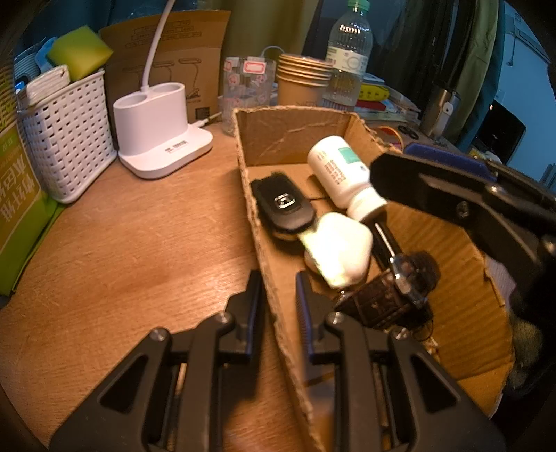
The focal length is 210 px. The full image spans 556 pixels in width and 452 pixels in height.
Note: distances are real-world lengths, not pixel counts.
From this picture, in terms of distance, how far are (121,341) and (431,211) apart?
17.2cm

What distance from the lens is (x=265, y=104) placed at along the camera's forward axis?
0.769 ft

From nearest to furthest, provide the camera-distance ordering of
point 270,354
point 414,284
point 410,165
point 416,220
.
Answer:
1. point 410,165
2. point 414,284
3. point 270,354
4. point 416,220

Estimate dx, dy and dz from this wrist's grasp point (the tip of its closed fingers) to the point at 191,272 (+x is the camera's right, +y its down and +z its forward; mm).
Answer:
(-57, -3, 3)

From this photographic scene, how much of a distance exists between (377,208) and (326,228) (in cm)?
4.7

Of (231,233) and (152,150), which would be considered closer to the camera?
(231,233)

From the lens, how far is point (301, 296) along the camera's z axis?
97 millimetres

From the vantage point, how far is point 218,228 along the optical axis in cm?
16.1

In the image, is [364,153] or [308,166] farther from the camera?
[308,166]

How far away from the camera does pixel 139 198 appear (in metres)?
0.168

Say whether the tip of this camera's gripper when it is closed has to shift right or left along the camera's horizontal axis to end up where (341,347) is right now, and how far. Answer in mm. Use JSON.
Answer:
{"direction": "right", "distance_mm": 23}

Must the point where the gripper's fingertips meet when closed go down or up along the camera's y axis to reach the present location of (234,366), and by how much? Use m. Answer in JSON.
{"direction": "down", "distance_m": 0.045}

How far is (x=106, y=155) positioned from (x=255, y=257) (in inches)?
8.27

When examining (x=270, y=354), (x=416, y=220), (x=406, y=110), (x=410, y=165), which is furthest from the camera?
(x=406, y=110)

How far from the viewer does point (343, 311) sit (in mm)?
103

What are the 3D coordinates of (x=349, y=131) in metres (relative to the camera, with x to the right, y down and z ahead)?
(0.078, -0.098, 0.200)

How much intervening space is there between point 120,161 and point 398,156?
0.889 feet

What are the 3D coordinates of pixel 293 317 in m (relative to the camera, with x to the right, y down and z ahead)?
(0.011, 0.057, 0.124)

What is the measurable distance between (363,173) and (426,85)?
3.795 feet

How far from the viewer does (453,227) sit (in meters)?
0.103

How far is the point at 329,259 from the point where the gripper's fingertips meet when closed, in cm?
3.7

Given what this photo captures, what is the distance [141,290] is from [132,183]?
119 millimetres

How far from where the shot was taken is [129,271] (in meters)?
0.123

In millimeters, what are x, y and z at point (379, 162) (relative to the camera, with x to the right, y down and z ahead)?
(40, -24, 73)

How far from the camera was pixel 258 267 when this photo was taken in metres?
0.145

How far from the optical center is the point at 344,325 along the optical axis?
0.236ft
